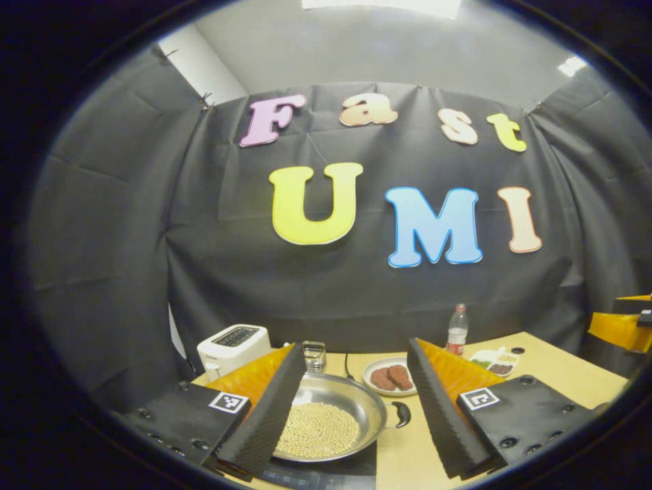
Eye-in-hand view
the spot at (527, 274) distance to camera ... 63.6 cm
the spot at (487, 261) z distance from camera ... 68.7 cm
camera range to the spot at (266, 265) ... 80.0 cm
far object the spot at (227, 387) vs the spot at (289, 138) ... the spot at (289, 138)
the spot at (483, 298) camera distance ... 67.5 cm
